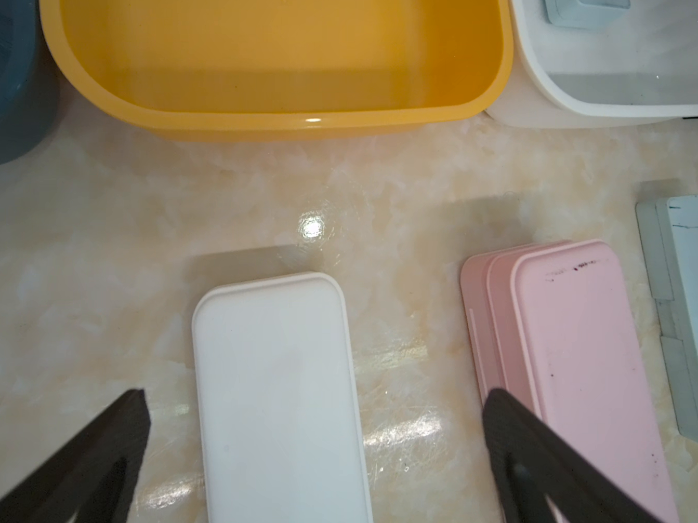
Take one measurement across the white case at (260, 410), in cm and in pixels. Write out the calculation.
True span ≈ 8.8 cm
Edge pixels: (199, 417), (358, 400)
Apparent span = √((358 - 199)² + (417 - 400)²) = 160 px
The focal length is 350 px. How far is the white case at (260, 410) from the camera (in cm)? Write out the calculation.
Distance = focal length · true span / apparent span = 350 · 8.8 / 160 = 19.3 cm
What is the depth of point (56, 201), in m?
0.205
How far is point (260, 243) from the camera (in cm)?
23.2
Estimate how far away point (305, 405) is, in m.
0.196
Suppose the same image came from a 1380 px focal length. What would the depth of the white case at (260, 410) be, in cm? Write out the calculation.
Distance = focal length · true span / apparent span = 1380 · 8.8 / 160 = 75.9 cm
